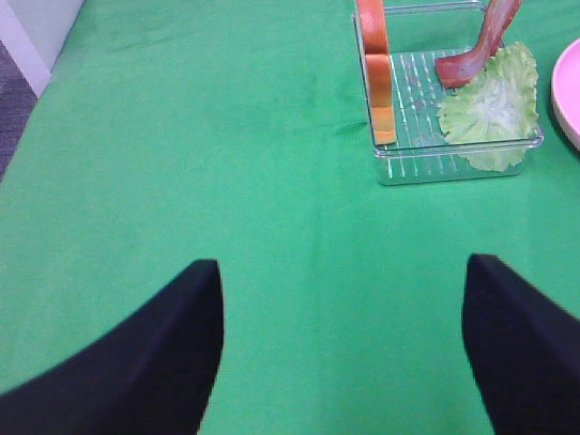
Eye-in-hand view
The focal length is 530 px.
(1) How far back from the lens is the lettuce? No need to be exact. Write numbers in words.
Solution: Four hundred seventy-five millimetres.
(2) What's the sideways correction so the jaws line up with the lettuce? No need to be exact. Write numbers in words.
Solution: Right one hundred forty-three millimetres.
